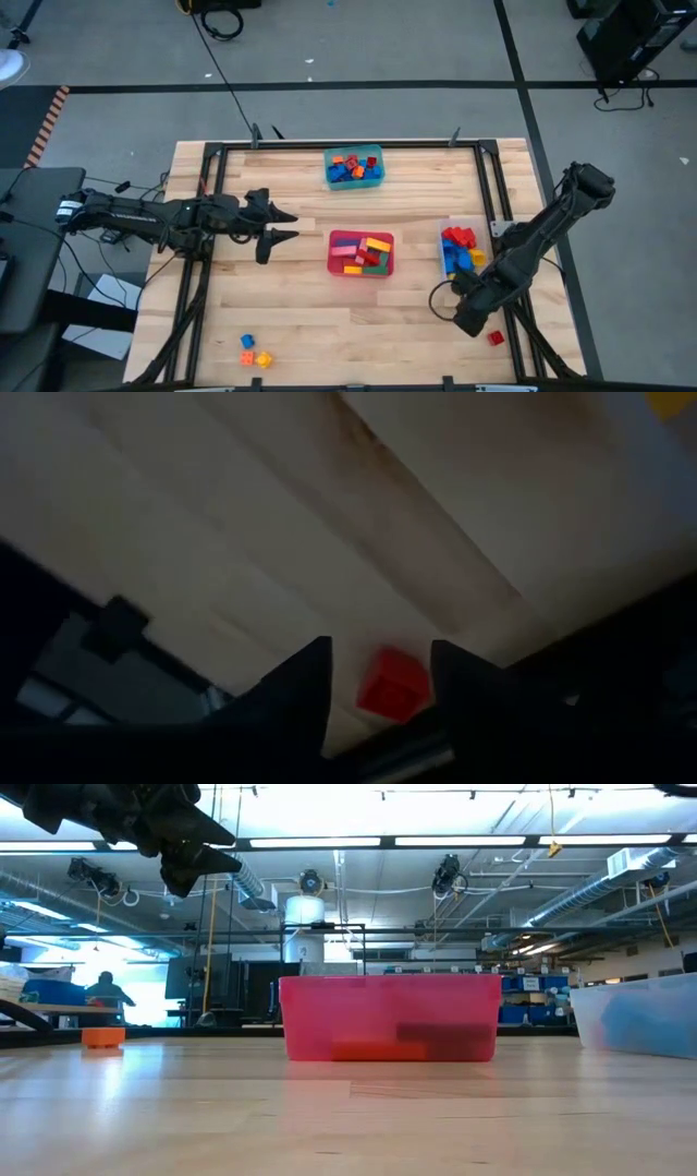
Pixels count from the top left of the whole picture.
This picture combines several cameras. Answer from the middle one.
Using the gripper's own axes, the move from the fingertips to the small red block at pixel x=390, y=684 is 1 cm right, 6 cm down and 7 cm forward.
